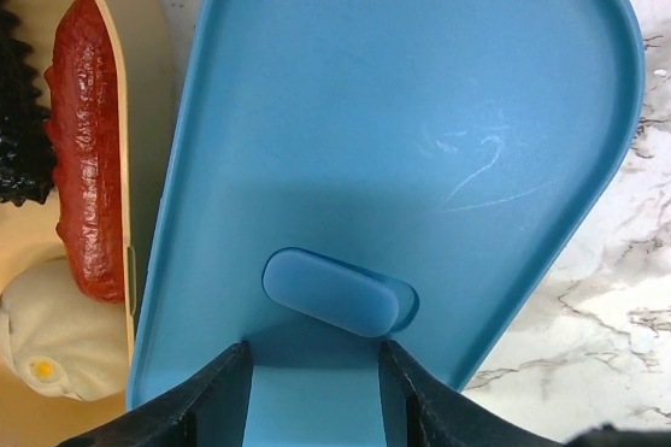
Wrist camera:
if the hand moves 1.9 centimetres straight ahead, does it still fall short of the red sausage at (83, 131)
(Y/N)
Y

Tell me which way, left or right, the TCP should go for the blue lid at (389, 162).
right

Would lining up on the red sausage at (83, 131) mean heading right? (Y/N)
N

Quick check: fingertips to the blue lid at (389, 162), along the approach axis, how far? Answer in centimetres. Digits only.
1.6

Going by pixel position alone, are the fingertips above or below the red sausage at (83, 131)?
below

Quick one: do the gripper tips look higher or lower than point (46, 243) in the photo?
lower

